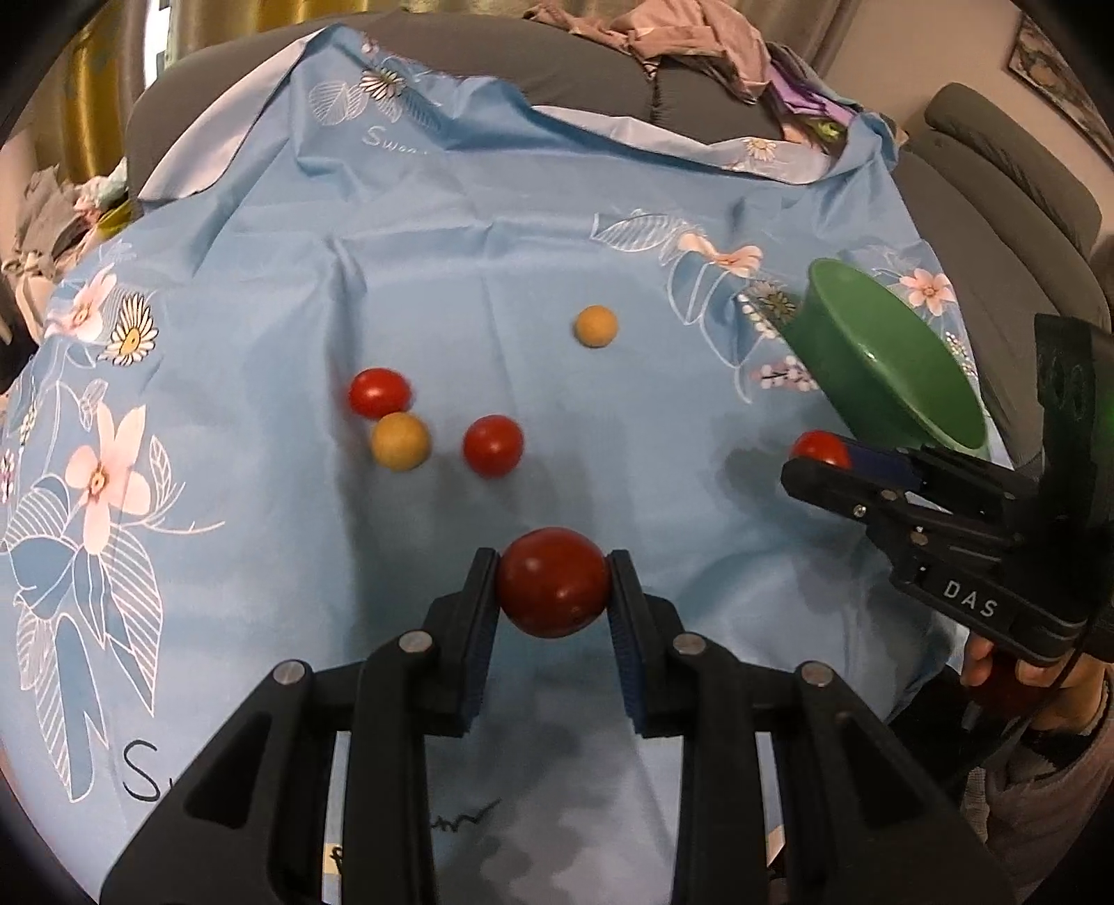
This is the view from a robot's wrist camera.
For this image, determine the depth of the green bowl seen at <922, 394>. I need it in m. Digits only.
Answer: 0.298
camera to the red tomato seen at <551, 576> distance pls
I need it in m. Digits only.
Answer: 0.101
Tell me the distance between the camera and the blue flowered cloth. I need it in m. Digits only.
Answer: 0.142
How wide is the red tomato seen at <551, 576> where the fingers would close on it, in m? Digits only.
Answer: 0.030
